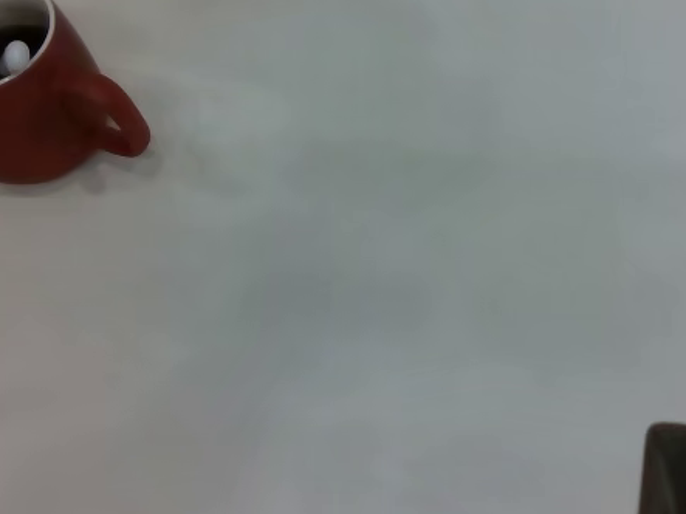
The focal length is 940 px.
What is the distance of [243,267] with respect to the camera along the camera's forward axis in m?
0.533

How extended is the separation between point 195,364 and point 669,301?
260 millimetres

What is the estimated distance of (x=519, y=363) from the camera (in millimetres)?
500

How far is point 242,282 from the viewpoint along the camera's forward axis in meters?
0.528

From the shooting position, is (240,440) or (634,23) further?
(634,23)

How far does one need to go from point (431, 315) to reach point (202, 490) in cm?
14.9

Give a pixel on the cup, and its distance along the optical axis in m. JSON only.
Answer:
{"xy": [8, 124], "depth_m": 0.525}

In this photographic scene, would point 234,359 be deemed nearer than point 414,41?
Yes

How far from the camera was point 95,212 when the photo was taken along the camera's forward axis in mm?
553

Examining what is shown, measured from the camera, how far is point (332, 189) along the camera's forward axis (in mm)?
554

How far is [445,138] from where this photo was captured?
568 millimetres

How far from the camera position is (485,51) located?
0.598m

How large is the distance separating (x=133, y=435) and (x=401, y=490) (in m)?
0.139

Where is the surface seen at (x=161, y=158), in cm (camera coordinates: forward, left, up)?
(56.8, 10.8, 5.9)

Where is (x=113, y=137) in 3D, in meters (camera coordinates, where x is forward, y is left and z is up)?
(0.553, 0.132, 0.070)

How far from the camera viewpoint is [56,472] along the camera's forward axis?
48.6cm

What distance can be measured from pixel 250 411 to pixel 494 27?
11.62 inches
